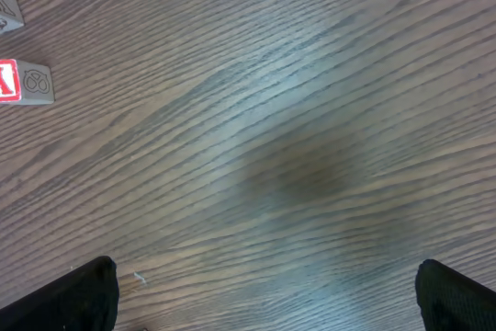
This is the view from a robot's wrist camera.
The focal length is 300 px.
In camera terms, does the TCP go up or down to point at the pale wooden cube located at x=17, y=79?
up
How far does the pale wooden cube located at x=17, y=79 lie from the point of view of this shot?
about 0.215 metres
what's the side-to-side gap from the fingers to the pale wooden cube located at x=17, y=79
left 0.187 metres
